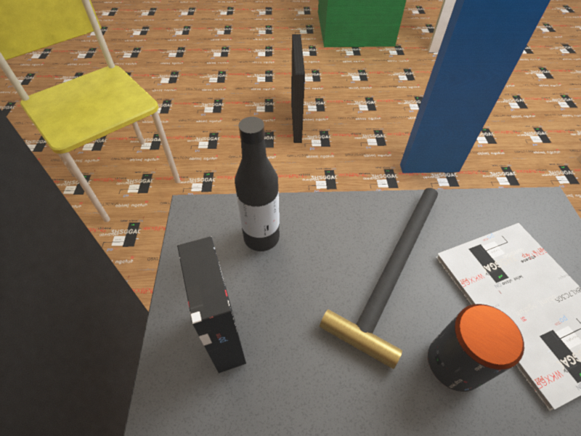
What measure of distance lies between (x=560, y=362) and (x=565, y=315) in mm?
74

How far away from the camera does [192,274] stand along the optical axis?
1.247ft

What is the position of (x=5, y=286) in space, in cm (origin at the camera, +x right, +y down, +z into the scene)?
(-40.6, 9.8, 53.0)

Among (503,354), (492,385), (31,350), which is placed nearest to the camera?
(503,354)

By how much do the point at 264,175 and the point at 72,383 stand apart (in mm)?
562

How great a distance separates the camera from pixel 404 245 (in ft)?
1.905

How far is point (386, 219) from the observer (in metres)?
0.643

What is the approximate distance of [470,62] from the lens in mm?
1460

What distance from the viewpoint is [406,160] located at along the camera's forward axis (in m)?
1.889

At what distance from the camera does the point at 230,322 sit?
1.233 ft

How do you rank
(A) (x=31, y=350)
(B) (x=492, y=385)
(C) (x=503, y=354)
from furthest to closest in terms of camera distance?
(A) (x=31, y=350), (B) (x=492, y=385), (C) (x=503, y=354)

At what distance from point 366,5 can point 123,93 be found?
5.791 feet

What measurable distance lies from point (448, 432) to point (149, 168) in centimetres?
185.2

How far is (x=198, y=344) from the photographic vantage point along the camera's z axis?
511 millimetres

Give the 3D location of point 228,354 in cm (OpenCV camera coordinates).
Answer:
(-7.4, 16.3, 44.4)

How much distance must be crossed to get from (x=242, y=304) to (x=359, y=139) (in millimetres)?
1730

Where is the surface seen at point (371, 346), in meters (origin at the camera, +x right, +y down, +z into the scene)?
(0.106, 0.168, 0.487)

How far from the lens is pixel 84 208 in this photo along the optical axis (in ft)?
5.887

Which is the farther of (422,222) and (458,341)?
(422,222)

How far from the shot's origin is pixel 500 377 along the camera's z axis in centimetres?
48.8

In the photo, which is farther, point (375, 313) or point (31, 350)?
point (31, 350)

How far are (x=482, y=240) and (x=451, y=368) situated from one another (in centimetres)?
24.9

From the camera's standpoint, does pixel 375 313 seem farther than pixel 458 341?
Yes
